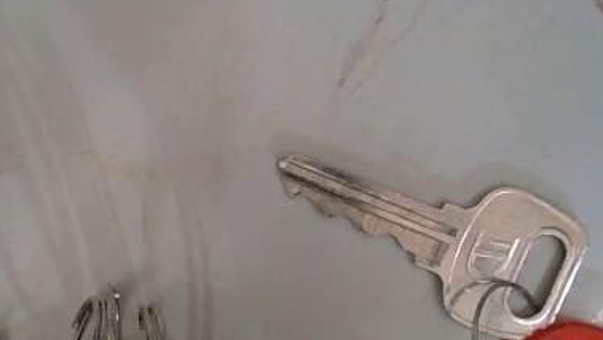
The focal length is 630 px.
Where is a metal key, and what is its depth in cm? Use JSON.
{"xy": [477, 245], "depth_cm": 10.7}
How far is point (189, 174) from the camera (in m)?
0.110
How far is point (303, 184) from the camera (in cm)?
10.8
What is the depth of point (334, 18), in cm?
10.5
